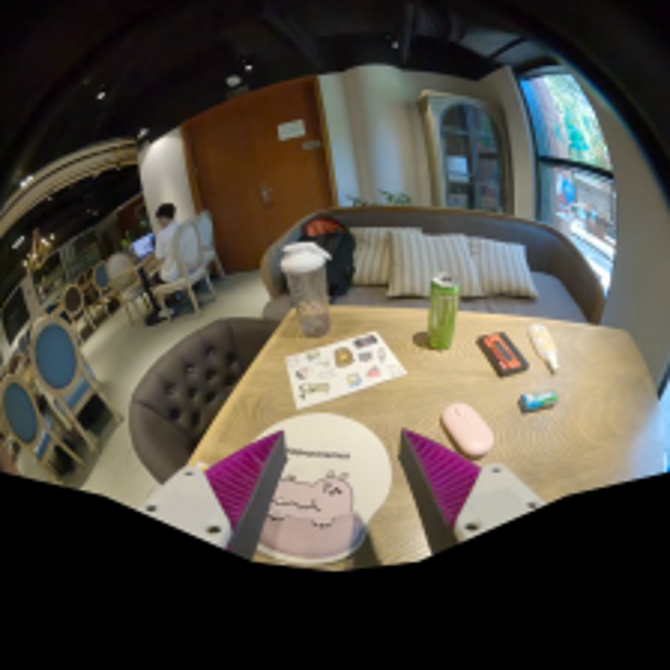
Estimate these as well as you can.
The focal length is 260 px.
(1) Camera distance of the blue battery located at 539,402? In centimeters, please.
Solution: 34.1 centimetres
